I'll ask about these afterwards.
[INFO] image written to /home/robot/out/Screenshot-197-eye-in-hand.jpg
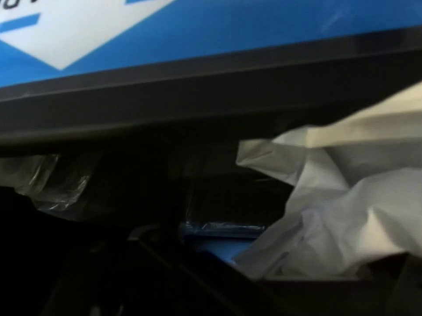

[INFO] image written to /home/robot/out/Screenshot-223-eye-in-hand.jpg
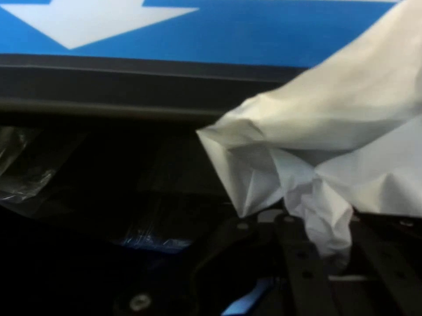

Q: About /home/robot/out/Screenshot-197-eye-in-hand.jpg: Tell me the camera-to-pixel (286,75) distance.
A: The distance between the lens and pixel (286,75) is 9.7 centimetres.
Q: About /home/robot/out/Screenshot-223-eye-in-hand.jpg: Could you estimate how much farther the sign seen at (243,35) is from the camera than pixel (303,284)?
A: The distance from the camera to the sign seen at (243,35) exceeds that to pixel (303,284) by 5.0 centimetres.
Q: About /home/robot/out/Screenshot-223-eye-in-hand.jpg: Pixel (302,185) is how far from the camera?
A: The z-distance from the camera to pixel (302,185) is 12.9 centimetres.
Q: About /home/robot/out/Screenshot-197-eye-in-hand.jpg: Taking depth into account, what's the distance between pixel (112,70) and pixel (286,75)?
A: A string stretched from pixel (112,70) to pixel (286,75) would measure 6.3 centimetres.
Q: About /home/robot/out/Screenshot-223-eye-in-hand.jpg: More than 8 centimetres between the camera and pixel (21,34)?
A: yep
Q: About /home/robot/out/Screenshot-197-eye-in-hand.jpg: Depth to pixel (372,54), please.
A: The distance between the lens and pixel (372,54) is 9.1 centimetres.
